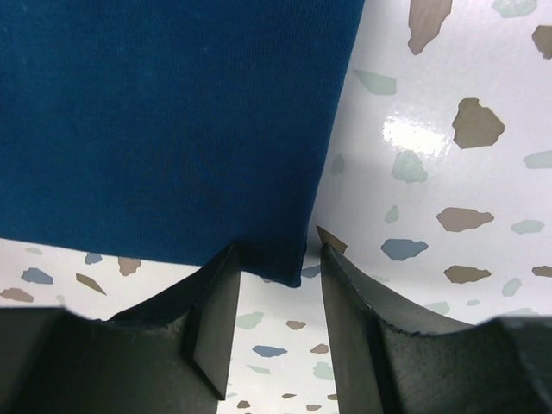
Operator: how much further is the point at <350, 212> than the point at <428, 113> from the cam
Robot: The point at <350, 212> is 1.0 in farther back.
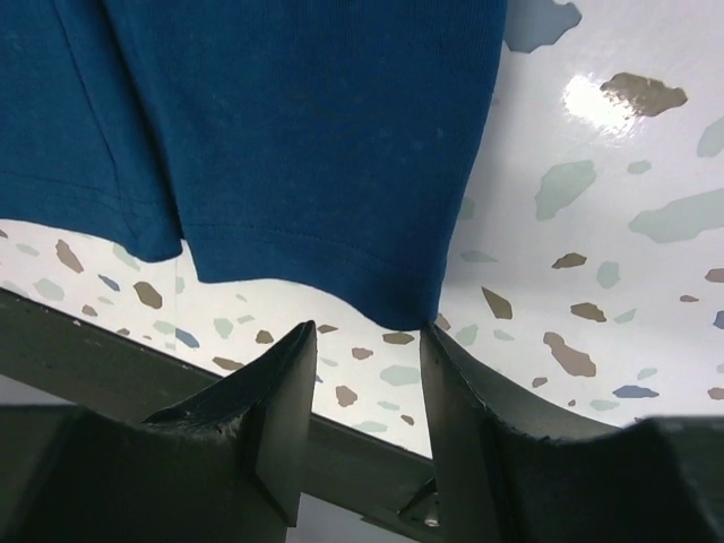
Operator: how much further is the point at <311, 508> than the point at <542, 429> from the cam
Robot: The point at <311, 508> is 11.6 in farther back.
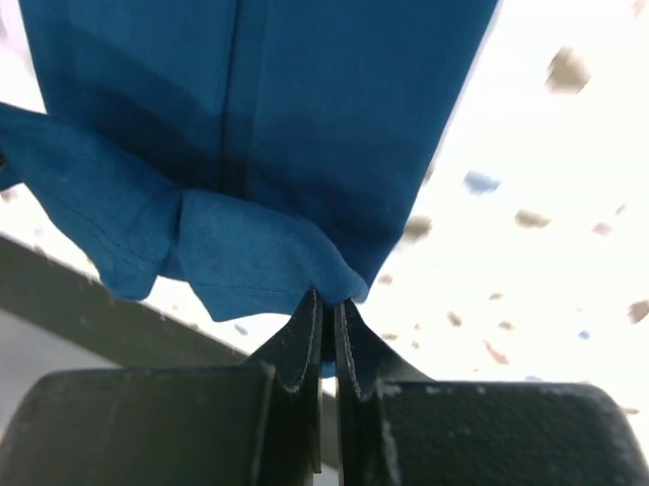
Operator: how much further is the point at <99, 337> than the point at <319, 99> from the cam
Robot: The point at <99, 337> is 8.1 in farther back.
